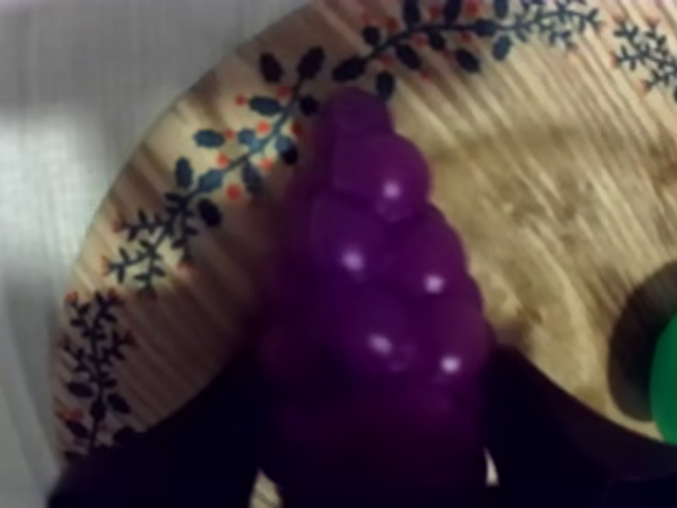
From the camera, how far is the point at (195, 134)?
roughly 12.9 centimetres

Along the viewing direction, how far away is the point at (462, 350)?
roughly 10.1 centimetres

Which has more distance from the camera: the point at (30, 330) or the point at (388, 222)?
the point at (30, 330)

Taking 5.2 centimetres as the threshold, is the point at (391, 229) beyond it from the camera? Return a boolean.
true

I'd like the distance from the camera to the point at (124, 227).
roughly 13.2 centimetres

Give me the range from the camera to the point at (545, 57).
roughly 13.4 centimetres

